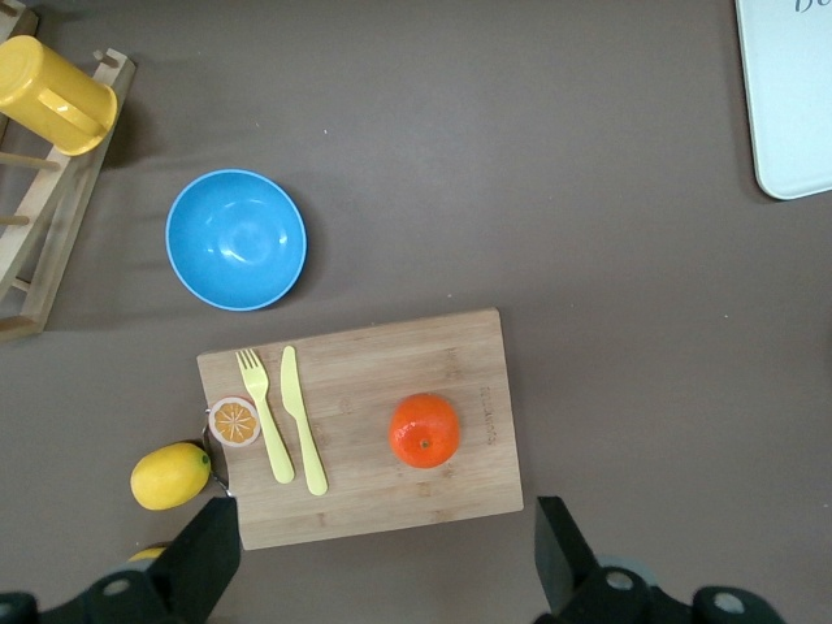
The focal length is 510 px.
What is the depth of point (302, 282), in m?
0.54
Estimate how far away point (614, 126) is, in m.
0.52
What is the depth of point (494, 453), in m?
0.57
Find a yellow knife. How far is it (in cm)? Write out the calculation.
Location: (290, 382)
Edges: (283, 353), (317, 494)
Apparent span = sqrt((317 - 283)**2 + (494 - 353)**2) = 145 px
Actual span ~ 16.5 cm
Depth = focal length * actual span / apparent span = 510 * 16.5 / 145 = 58.0 cm
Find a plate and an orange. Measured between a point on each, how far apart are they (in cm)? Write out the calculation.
Plate: pixel (235, 233), depth ~ 51.5 cm
Orange: pixel (423, 436), depth ~ 50.0 cm
Difference across the image ~ 28.0 cm
Depth difference = 51.5 - 50.0 = 1.5 cm
Distance = sqrt(difference across the image**2 + depth difference**2) = sqrt(28.0**2 + 1.5**2) = 28.0 cm
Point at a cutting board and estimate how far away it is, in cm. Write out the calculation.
Location: (359, 371)
Edges: (224, 450), (511, 409)
Apparent span = sqrt((511 - 224)**2 + (450 - 409)**2) = 290 px
Actual span ~ 32.2 cm
Depth = focal length * actual span / apparent span = 510 * 32.2 / 290 = 56.6 cm
